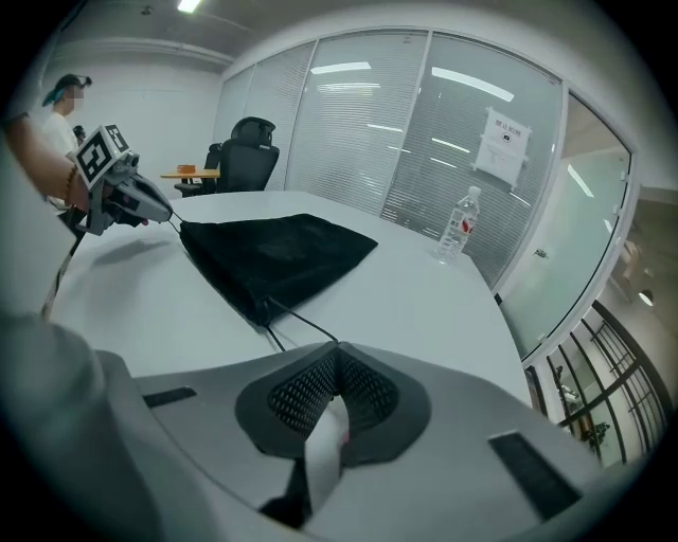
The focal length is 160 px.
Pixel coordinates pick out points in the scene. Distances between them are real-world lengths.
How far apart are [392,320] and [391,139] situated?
1308 mm

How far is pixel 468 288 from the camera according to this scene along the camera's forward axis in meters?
0.331

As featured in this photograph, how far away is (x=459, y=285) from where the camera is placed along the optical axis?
0.330 m

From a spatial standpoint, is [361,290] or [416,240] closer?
[361,290]

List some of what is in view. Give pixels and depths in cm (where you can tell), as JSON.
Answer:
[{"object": "glass wall", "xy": [350, 126]}, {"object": "black office chair", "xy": [245, 157], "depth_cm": 72.1}, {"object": "clear water bottle", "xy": [459, 227]}]

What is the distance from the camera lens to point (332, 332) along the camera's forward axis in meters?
0.158

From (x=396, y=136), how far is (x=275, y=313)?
1.360m

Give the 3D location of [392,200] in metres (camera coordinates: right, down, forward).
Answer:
(0.394, -0.518, 1.141)

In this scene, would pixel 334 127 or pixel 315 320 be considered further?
pixel 334 127

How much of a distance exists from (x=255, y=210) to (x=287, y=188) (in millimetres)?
1352

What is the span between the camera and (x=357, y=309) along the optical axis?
195 millimetres

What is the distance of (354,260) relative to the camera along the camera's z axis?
287 millimetres

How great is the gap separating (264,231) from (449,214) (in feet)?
3.914

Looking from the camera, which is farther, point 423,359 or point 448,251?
point 448,251

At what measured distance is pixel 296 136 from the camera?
4.206 ft

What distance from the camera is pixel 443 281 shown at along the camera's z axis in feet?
1.071

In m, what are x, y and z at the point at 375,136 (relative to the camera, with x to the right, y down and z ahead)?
(0.262, -1.006, 0.999)

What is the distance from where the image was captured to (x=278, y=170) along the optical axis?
1524 millimetres
